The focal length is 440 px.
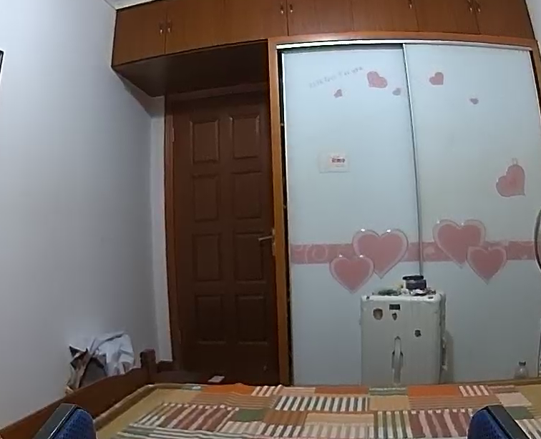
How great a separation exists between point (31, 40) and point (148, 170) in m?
1.45

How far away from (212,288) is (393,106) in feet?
5.53

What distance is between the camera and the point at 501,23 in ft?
7.16

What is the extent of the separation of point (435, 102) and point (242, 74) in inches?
50.86

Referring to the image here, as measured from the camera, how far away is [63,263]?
202.3 cm

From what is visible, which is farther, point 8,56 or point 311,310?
point 311,310

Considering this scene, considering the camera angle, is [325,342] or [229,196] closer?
[325,342]

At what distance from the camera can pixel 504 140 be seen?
214.5cm

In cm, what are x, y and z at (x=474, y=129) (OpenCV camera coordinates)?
(108.5, -51.9, 218.2)

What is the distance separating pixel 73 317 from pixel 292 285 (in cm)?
115.7

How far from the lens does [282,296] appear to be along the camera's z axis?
2267 millimetres

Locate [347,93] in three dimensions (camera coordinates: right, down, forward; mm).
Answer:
(413, -701, 2347)

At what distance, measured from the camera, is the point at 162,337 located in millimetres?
3049

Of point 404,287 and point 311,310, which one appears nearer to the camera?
point 404,287

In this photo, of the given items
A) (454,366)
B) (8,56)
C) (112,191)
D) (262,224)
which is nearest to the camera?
(8,56)

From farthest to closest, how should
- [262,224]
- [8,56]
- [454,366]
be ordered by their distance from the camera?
1. [262,224]
2. [454,366]
3. [8,56]

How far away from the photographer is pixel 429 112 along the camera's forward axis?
7.349 ft

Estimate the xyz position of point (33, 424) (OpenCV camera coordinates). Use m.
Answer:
(-0.573, 0.466, 0.866)

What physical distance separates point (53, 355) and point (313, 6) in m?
2.32

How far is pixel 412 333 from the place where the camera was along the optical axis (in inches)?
70.52

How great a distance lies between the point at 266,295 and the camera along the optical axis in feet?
9.60

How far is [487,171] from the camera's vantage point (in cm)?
215.0

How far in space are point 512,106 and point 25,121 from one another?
8.085 ft
